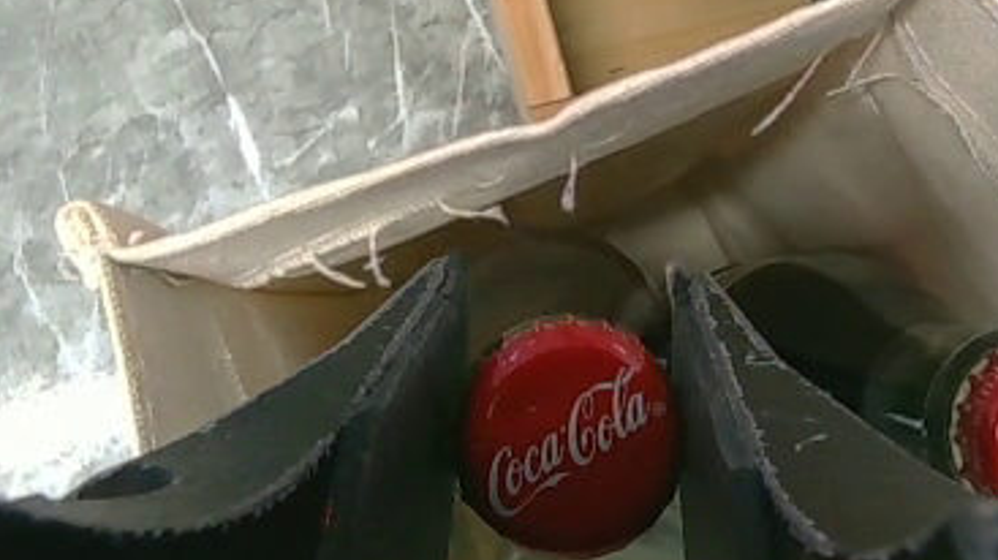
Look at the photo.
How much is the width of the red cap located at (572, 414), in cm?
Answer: Probably around 2.5 cm.
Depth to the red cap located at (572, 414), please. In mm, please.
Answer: Around 122 mm.
